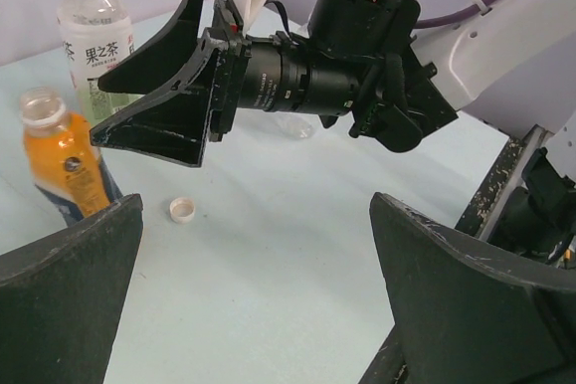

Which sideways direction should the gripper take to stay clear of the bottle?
right
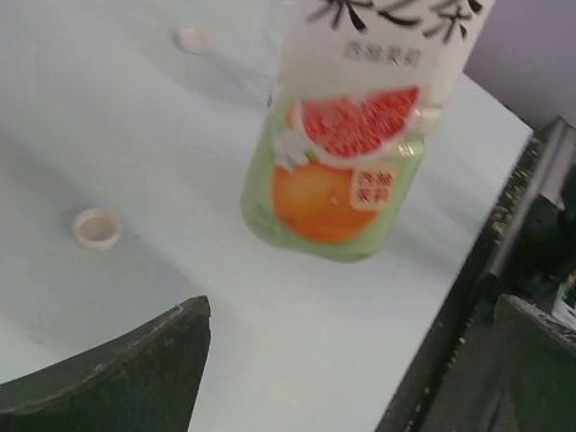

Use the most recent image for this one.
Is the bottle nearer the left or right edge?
right
